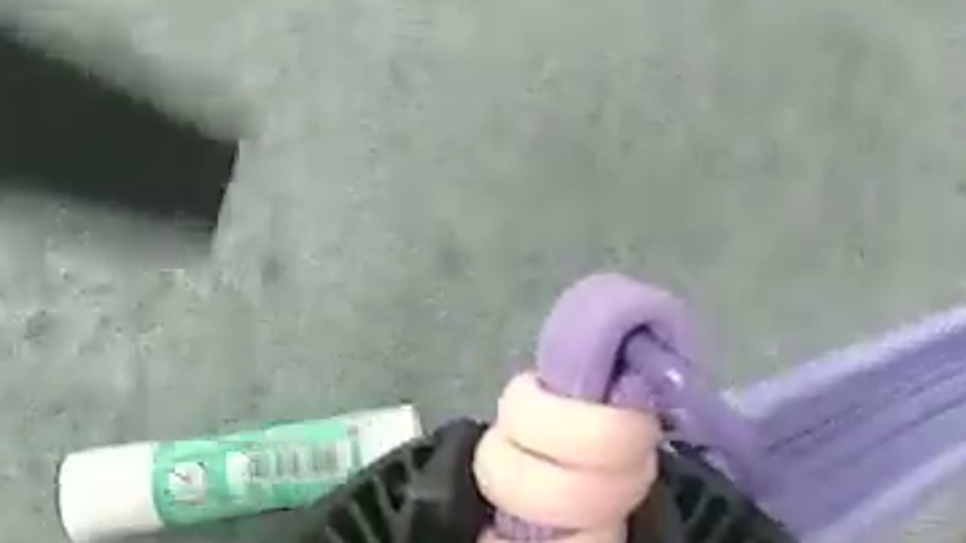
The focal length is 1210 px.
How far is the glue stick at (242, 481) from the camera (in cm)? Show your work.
True size ≈ 1.9 cm
Opposite edges: (234, 432), (248, 514)
Apparent size = √((248 - 234)² + (514 - 432)²) = 83 px
Distance from the camera = focal length × true size / apparent size = 1210 × 1.9 / 83 = 27.7 cm
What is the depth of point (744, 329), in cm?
31.0
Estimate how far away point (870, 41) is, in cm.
35.5
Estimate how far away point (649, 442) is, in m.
0.124
